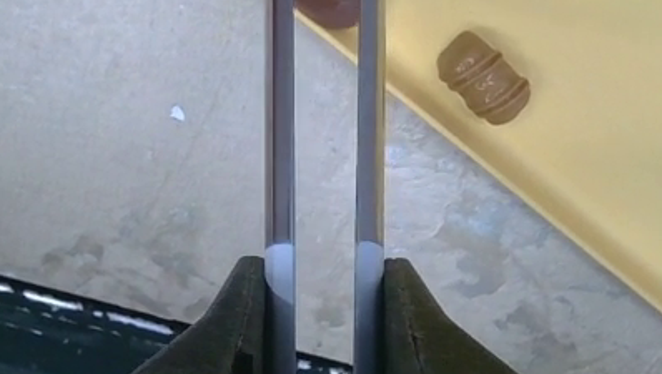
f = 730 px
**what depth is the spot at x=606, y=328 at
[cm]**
Close to 30.6 centimeters.

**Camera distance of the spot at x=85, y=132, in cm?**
I'd estimate 27.8 centimeters.

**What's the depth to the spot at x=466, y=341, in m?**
I'd say 0.098 meters.

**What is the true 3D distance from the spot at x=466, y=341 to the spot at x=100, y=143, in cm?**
It's about 21.5 centimeters.

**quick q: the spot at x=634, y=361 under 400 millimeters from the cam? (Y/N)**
Y

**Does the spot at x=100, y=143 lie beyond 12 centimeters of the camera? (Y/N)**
Y

